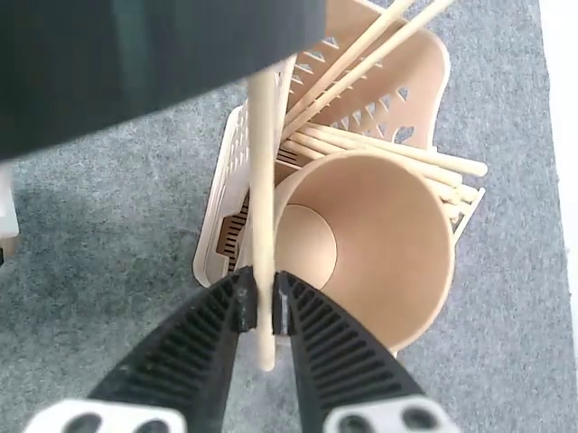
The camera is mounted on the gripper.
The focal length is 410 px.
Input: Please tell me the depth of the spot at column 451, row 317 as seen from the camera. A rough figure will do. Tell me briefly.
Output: Estimated at 40 cm.
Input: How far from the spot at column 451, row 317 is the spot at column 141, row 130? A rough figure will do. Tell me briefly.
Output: approx 33 cm
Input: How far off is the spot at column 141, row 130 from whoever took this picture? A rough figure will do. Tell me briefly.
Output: It's about 31 cm away.
